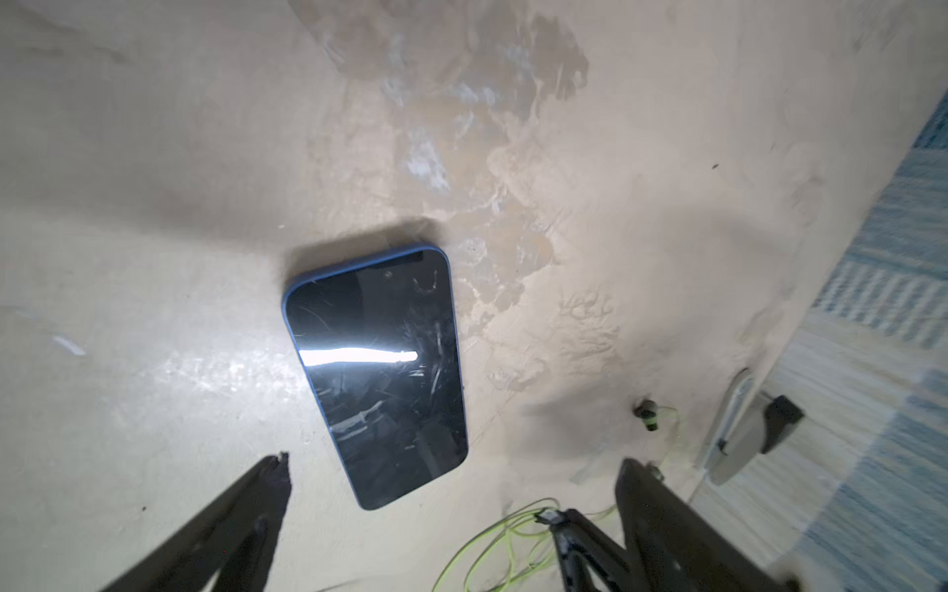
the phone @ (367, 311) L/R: left
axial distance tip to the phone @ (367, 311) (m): 0.057
